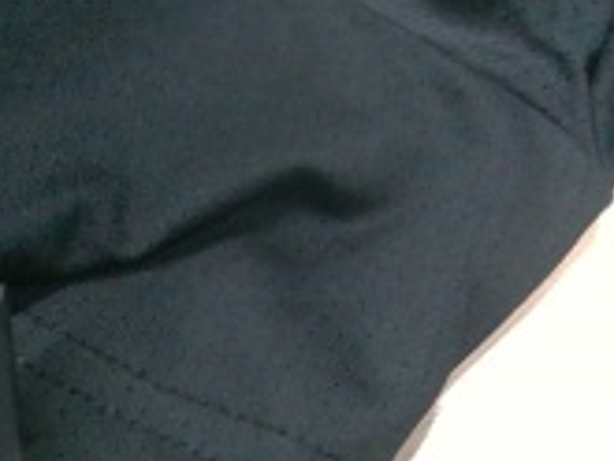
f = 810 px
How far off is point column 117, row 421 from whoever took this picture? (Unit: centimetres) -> approx. 10.2 centimetres
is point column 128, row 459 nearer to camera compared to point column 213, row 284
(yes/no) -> yes
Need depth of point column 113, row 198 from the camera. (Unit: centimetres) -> approx. 12.6 centimetres
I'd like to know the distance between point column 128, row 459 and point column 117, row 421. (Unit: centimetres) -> approx. 0.6 centimetres
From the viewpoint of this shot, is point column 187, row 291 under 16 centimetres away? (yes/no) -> yes
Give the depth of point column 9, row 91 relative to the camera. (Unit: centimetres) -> approx. 11.9 centimetres
